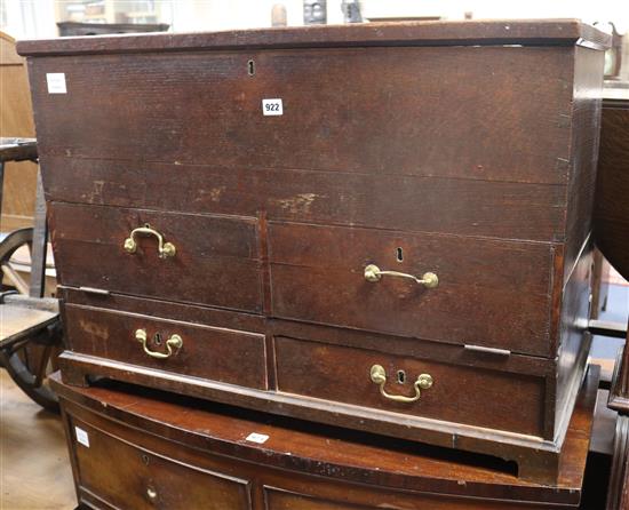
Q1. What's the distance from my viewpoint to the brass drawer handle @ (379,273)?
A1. I'd estimate 185.9 cm.

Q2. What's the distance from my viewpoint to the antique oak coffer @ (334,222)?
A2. I'd estimate 189.1 cm.

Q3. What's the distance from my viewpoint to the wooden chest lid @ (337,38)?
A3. I'd estimate 177.9 cm.

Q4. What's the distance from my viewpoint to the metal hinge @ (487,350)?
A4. I'd estimate 181.6 cm.

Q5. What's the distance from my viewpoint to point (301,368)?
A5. I'd estimate 202.2 cm.

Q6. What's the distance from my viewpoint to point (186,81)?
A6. I'd estimate 194.5 cm.

